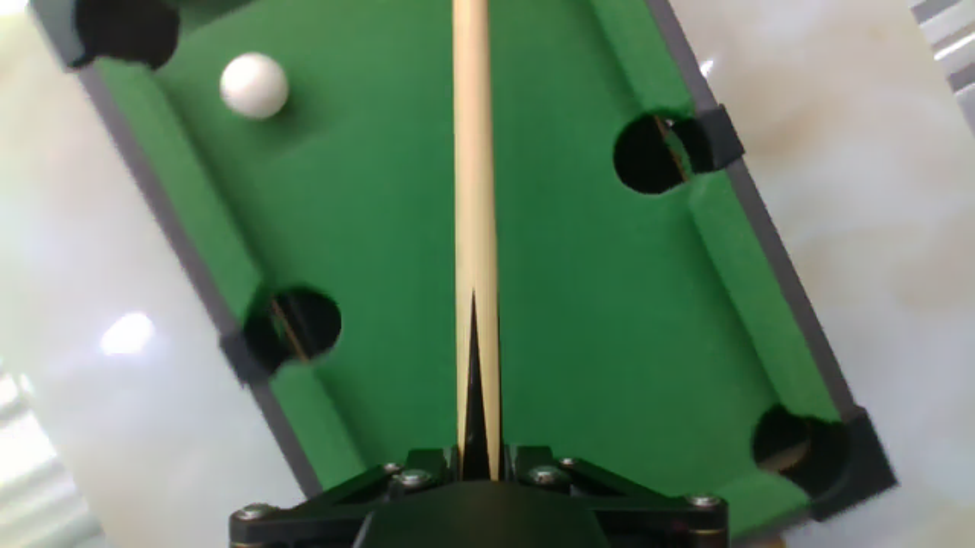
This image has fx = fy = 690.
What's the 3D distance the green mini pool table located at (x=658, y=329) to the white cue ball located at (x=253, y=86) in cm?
20.0
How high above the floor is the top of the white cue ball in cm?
7.5
